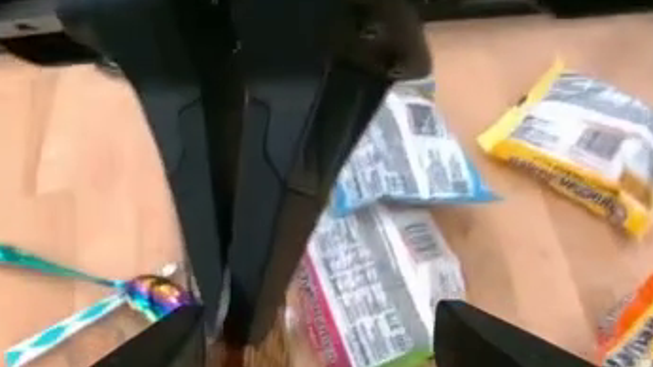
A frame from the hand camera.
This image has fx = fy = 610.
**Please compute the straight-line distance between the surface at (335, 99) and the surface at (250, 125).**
2.4 centimetres.

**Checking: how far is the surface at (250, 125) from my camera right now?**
12.7 centimetres.

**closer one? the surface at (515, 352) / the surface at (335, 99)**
The surface at (515, 352).

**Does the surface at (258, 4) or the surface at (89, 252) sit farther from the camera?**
The surface at (89, 252).

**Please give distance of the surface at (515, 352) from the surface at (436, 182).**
37.3 centimetres.

